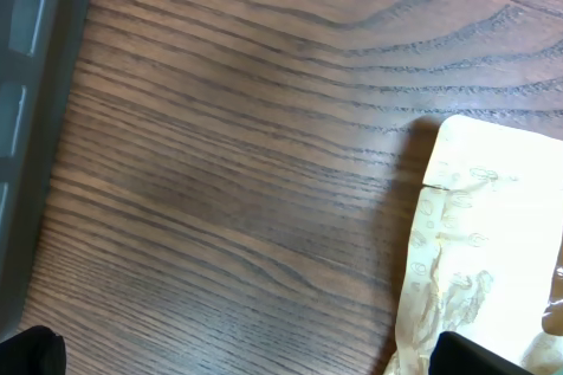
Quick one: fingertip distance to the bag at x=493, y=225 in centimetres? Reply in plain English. roughly 9.4 cm
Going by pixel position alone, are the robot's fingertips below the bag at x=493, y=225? yes
